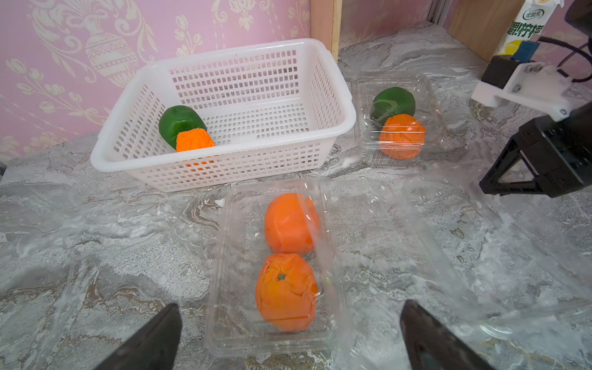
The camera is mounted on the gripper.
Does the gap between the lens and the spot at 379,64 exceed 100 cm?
No
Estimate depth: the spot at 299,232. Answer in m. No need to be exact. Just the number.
0.25
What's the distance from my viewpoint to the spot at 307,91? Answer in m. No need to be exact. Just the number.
0.47
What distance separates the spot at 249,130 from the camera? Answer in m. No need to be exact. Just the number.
0.45
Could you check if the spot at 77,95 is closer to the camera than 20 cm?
No
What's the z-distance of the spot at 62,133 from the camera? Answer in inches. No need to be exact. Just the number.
19
